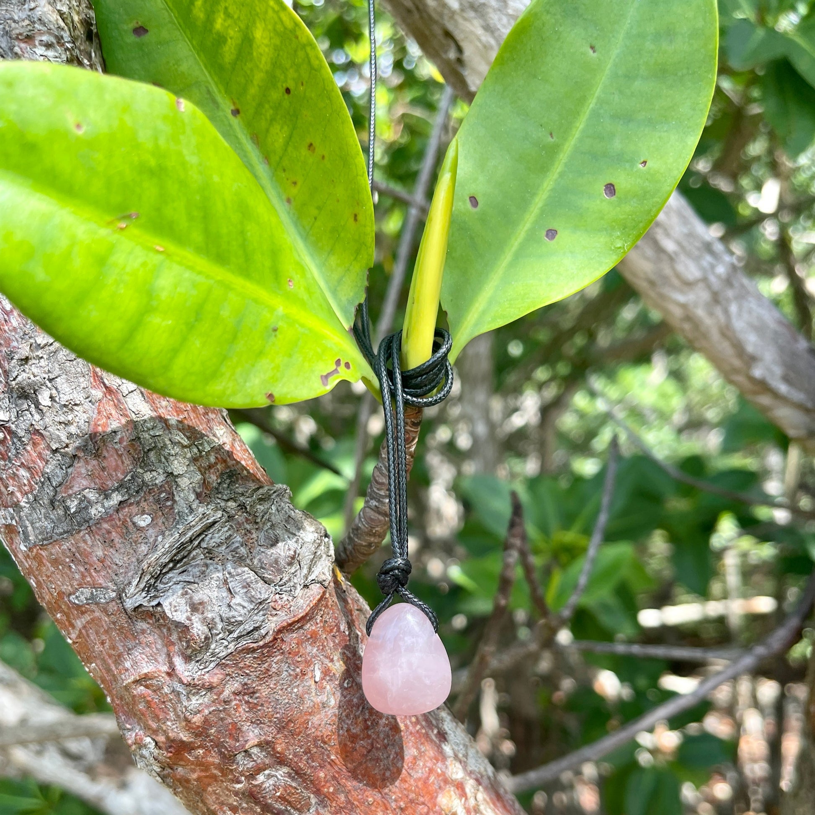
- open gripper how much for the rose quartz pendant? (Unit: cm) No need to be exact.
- 2cm
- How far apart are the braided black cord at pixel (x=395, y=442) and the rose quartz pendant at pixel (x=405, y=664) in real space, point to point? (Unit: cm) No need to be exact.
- 5cm
